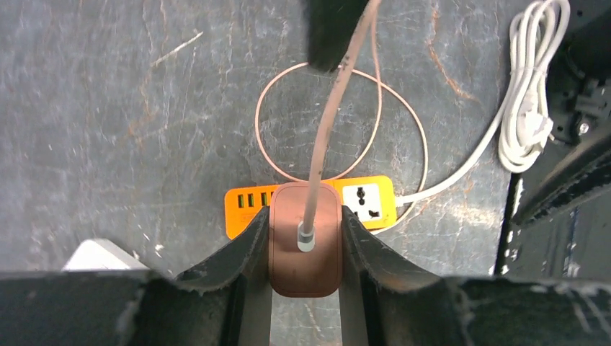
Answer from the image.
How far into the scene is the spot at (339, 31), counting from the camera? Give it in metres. 0.113 metres
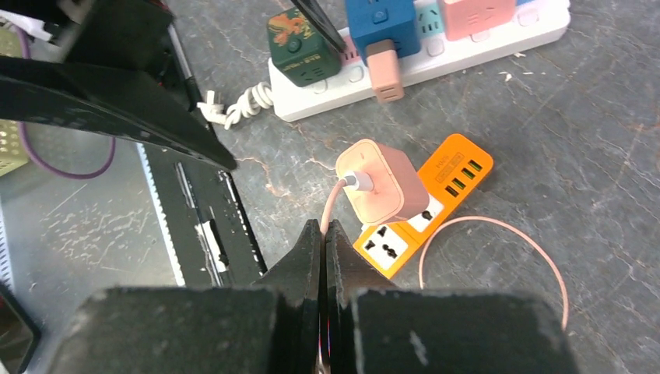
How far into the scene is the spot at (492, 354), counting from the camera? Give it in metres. 0.031 metres
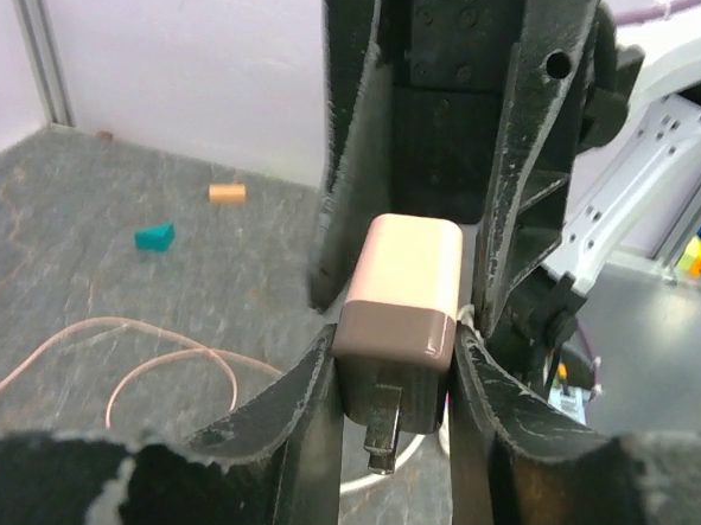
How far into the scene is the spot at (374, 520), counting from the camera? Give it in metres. 0.438 metres
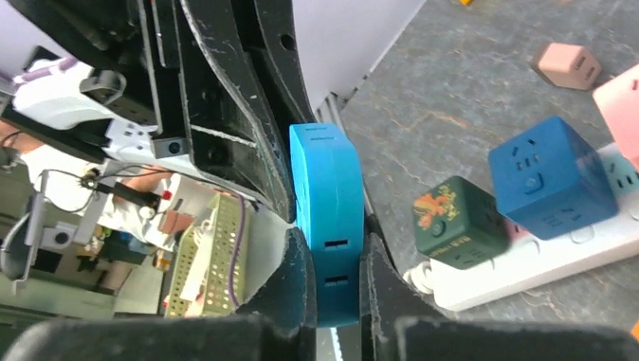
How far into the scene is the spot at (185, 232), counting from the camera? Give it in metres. 1.011 metres
